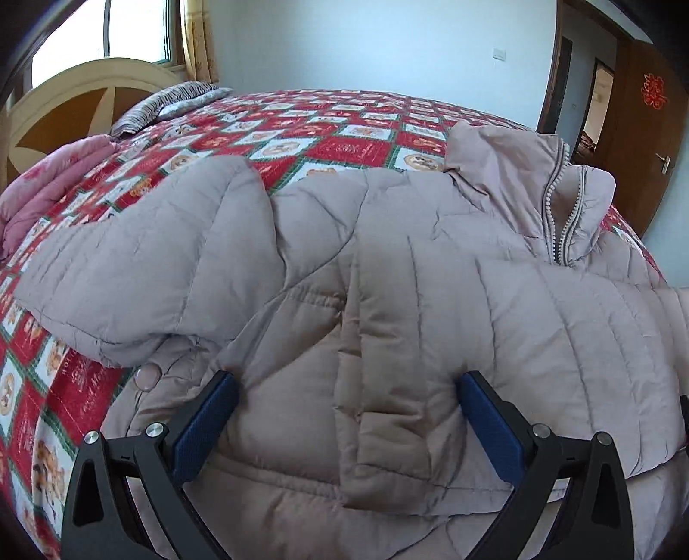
> Report the depth value at the quilted jacket at (387, 275).
(A) 7.8 cm
(B) 12.3 cm
(C) 19.5 cm
(D) 30.8 cm
(B) 12.3 cm
> How far away does the spot at pixel (560, 244) sit from the point where this was shot?
(A) 15.3 cm
(B) 9.0 cm
(A) 15.3 cm
> camera to the spot at pixel (289, 251) distance pls
(A) 23.4 cm
(B) 12.5 cm
(B) 12.5 cm
> Calculate the distance from the quilted jacket at (387, 275) to the bed at (344, 125).
(A) 21.9 cm
(B) 36.4 cm
(B) 36.4 cm
> What's the distance from my viewpoint to the bed at (344, 125)?
(A) 58.7 cm
(B) 36.7 cm
(B) 36.7 cm
